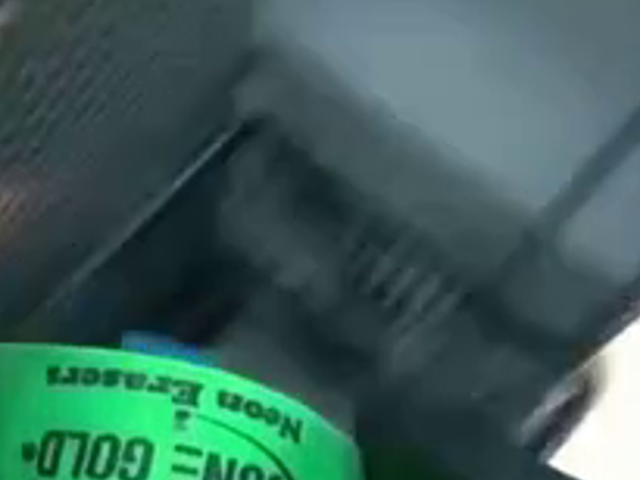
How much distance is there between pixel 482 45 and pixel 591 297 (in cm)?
4.8

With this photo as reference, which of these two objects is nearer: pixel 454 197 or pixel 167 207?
pixel 167 207

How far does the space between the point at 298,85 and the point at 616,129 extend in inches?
2.07

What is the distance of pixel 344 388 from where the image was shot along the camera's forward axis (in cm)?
15.5

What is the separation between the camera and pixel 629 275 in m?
0.172

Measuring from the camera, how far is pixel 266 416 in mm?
91

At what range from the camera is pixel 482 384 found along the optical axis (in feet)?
0.516

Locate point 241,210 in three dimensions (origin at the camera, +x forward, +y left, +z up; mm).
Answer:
(158, 12, 5)

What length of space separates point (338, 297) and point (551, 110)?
0.172 ft

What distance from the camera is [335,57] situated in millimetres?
182

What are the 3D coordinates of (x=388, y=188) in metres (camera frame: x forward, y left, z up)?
(0.172, -0.010, 0.008)

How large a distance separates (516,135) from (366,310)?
0.043m

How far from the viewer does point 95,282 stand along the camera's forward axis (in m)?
0.144

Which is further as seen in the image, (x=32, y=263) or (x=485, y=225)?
(x=485, y=225)

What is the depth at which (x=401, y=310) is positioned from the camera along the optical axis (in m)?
0.160

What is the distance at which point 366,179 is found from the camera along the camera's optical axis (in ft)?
0.564

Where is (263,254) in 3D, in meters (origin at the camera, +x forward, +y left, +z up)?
(0.158, 0.009, -0.002)

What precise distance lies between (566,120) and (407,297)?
0.147 feet

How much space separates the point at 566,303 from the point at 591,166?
2.6 centimetres

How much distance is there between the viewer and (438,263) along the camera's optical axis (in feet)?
0.546
